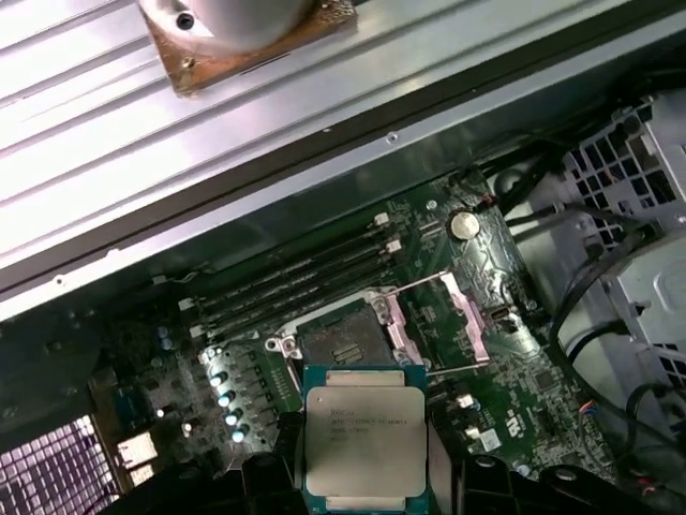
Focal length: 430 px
Question: In terms of distance to the camera, which is greater: the cpu at column 366, row 441 or point column 479, row 151? Format: JSON
Answer: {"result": "point column 479, row 151"}

Question: From this vantage point, how far off is point column 289, row 373 (centimetres)? Format: JSON
Answer: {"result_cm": 29.6}

Question: camera to point column 182, row 199 distance pls
Measure in centimetres. Format: JSON
Answer: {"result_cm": 16.1}

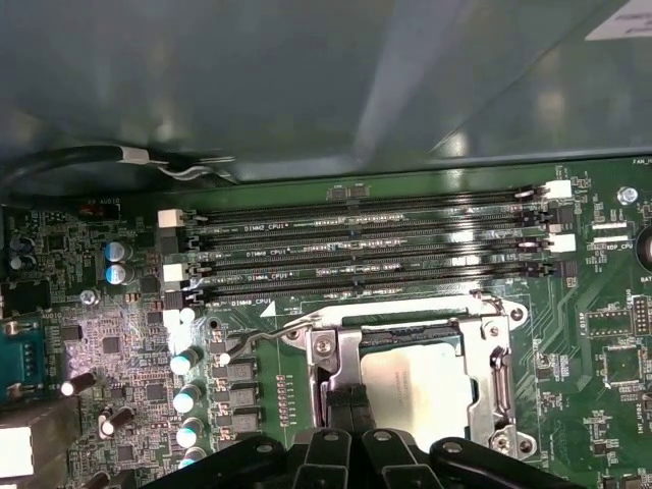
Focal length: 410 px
Question: From this vantage point, how far off is the green board at column 600, row 336 (centimetres)? Format: JSON
Answer: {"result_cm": 17.1}

Question: camera to the thin metal lever at column 241, row 346 distance pls
Measure in centimetres. Format: JSON
Answer: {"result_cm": 16.0}

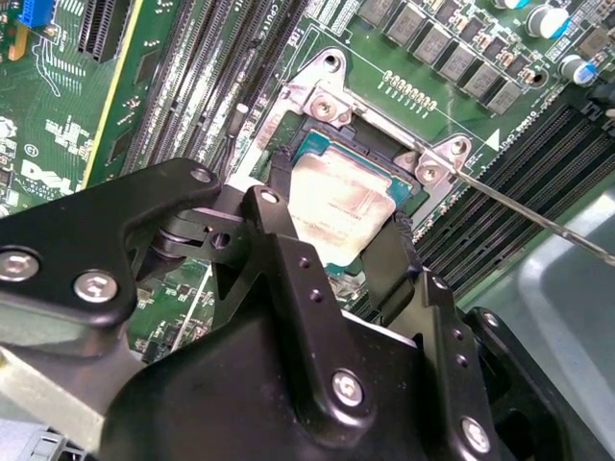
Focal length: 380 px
Question: From this vantage point, how far off is the cpu at column 336, row 187 (centimetres)? Format: JSON
Answer: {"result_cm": 14.1}

Question: camera to point column 42, row 439 distance pls
Measure in centimetres. Format: JSON
Answer: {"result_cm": 21.8}

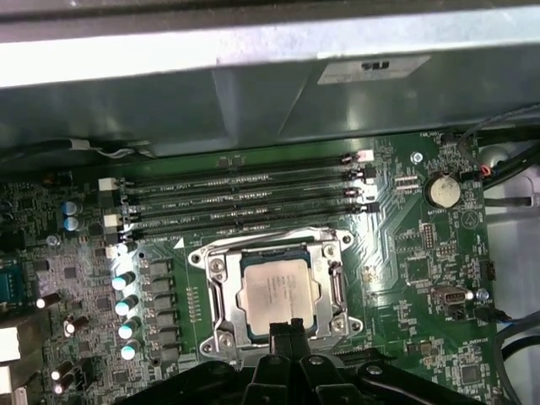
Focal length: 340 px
Question: From this vantage point, how far off is the round coin battery at column 443, row 190 (centimetres)? Format: JSON
Answer: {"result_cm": 21.1}

Question: camera to the cpu cover at column 212, row 257 distance pls
Measure in centimetres. Format: JSON
Answer: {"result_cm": 20.0}

